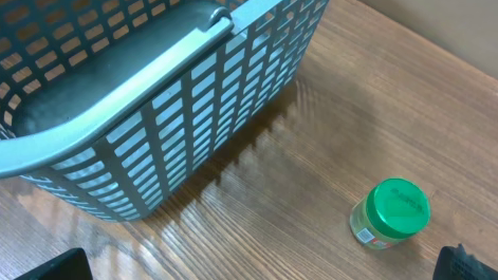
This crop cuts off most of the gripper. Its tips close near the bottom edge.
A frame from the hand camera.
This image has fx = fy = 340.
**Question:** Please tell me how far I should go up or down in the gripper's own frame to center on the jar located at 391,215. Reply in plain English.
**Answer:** Go 160 millimetres down.

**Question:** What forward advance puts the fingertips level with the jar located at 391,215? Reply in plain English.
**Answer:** 232 millimetres forward.

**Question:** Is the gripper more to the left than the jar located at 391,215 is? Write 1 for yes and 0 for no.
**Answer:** 1

